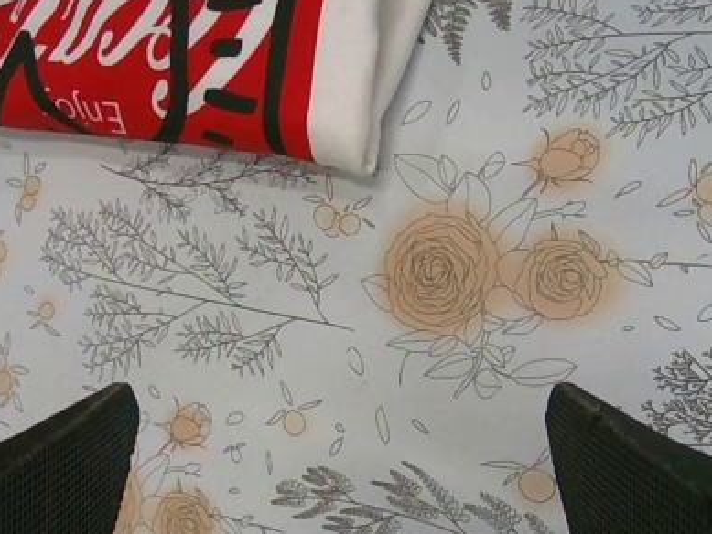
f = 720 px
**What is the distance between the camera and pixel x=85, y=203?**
31.4 cm

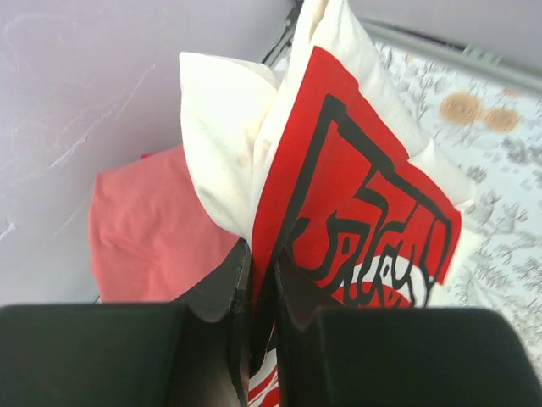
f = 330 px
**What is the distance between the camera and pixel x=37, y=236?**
38.6 cm

